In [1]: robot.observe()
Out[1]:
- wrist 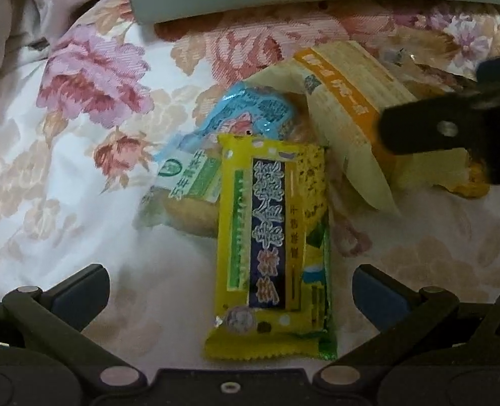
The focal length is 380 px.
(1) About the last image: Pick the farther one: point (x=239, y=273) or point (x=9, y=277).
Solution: Point (x=9, y=277)
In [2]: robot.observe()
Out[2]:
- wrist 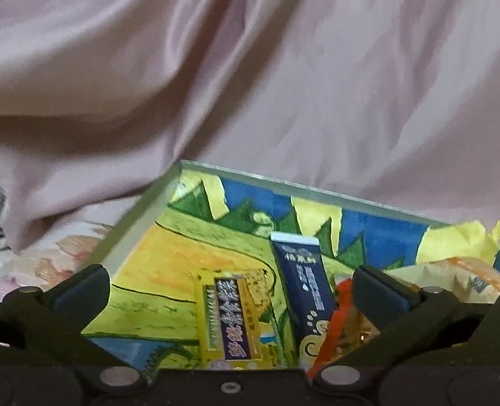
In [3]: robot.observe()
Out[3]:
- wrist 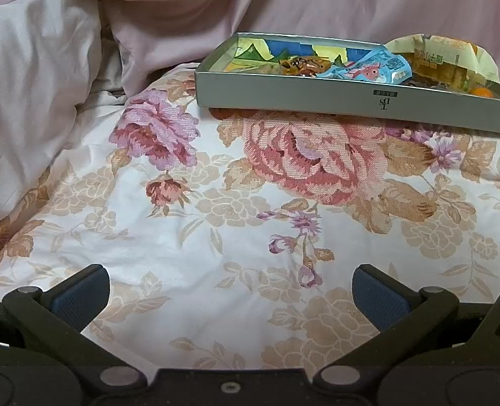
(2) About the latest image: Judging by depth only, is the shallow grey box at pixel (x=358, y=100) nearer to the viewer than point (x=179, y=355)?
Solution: No
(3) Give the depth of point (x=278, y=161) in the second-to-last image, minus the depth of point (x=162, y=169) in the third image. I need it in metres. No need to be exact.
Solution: 0.08 m
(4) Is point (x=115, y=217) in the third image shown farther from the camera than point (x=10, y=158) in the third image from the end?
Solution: Yes
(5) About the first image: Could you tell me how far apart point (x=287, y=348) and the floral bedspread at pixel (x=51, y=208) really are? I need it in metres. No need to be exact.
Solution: Approx. 0.17 m
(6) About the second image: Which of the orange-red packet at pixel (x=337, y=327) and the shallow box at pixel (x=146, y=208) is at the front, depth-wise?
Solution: The orange-red packet
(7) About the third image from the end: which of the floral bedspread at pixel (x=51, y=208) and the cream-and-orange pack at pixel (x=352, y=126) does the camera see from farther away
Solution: The floral bedspread
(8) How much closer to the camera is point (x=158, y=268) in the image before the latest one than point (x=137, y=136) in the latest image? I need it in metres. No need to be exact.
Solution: 0.10 m
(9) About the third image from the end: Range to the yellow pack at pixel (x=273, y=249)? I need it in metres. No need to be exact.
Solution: Approx. 0.16 m
